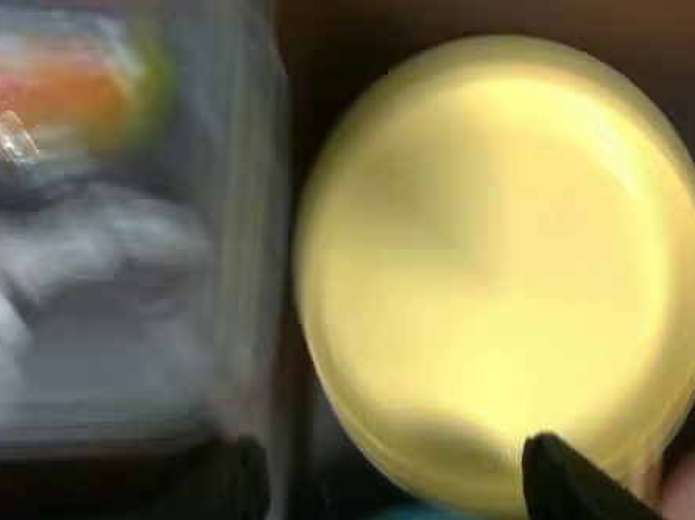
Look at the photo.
Q: Toward which side of the frame must the colourful wrapper be moved to get to the plate at column 504, row 267? Say left or right.
A: right
Q: To line up with the tub at column 75, row 312, should the gripper sidestep left or right?
A: left
Q: Take the colourful wrapper as the reference point: in the frame, is the plate at column 504, row 267 up or down from it?
A: down
Q: Considering only the image's vertical axis, to reach the colourful wrapper, which way does the tub at column 75, row 312 need to move?
A: up
